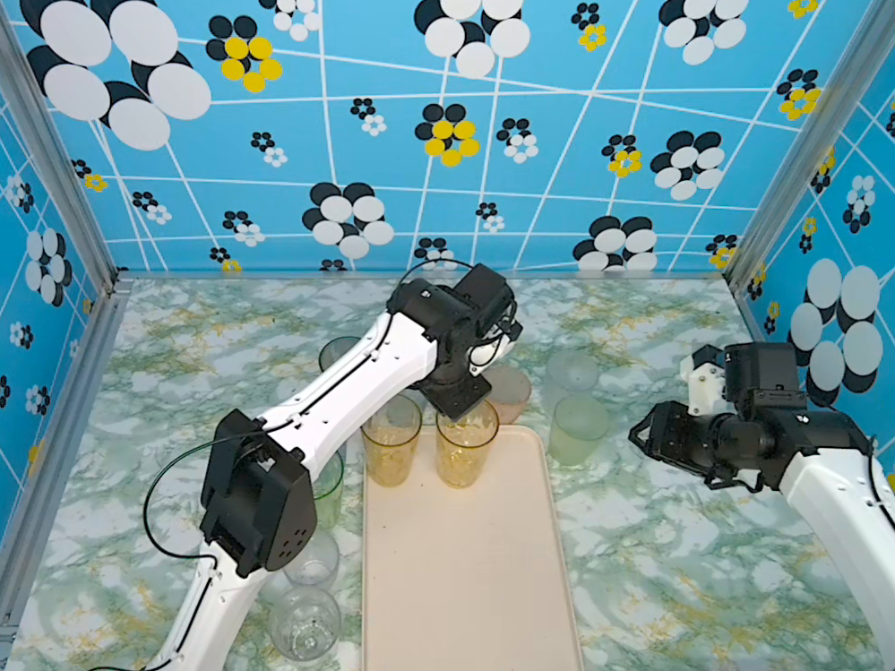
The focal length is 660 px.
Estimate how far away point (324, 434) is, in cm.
55.9
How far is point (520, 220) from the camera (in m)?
1.185
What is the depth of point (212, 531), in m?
0.596
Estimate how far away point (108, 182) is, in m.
1.107
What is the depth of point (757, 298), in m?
1.217
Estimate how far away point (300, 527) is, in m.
0.575
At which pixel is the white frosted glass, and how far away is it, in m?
(570, 372), 1.031 m
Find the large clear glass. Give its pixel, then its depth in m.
(305, 622), 0.838 m
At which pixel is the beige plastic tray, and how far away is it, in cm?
(461, 596), 84.9 cm
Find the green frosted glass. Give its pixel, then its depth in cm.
(572, 444), 99.2 cm
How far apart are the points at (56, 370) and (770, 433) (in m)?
1.040
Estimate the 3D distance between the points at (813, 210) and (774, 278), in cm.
16.3
